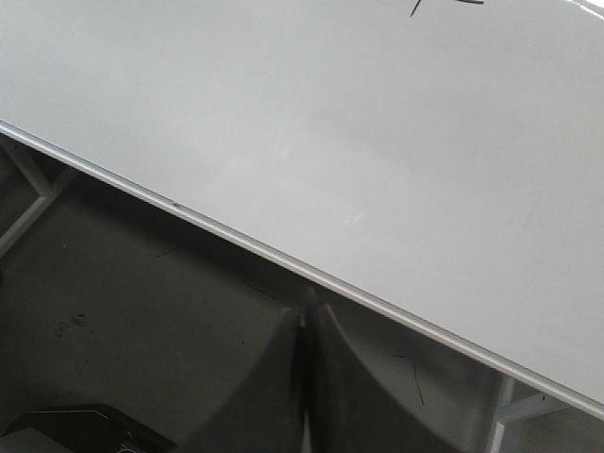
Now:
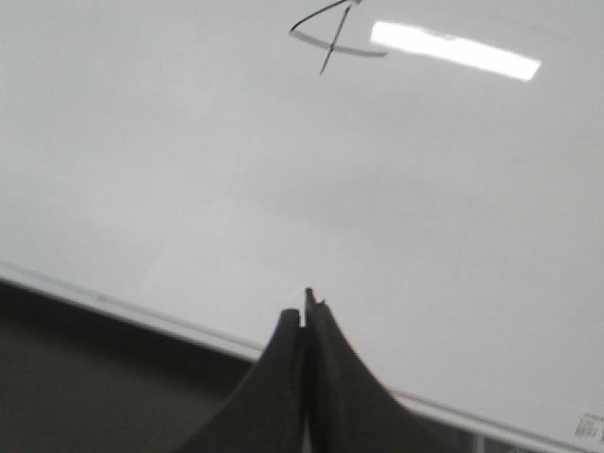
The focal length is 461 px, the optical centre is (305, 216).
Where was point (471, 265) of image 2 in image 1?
[540, 227]
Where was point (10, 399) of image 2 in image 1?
[82, 279]
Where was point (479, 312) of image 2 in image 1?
[539, 274]
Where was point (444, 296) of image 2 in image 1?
[505, 253]
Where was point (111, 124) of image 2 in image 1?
[194, 40]
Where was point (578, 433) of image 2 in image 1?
out of view
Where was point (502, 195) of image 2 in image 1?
[590, 160]
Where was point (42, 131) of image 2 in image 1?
[127, 40]
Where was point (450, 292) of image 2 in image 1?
[513, 250]
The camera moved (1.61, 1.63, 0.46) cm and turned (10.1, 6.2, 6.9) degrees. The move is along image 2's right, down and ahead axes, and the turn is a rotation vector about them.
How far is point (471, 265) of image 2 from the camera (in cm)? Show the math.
In image 1: (540, 227)
Lens distortion: small
With the camera's turn undone = (540, 227) rotated by (-10.1, -6.2, -6.9) degrees = (487, 282)
Shift in y = 282 - 265 = 17 px
Pixels from centre = 282 - 216 = 66 px
Depth = (focal length × move down - pixels from centre × move ahead) / shift = (461 × 1.63 - 66 × 0.46) / 17 = (751.43 - 30.36) / 17 = 721.07 / 17 = 42.4 cm
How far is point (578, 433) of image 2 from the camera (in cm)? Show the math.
In image 1: out of view, so can't triangulate
Depth by eye ≈ 44.1 cm
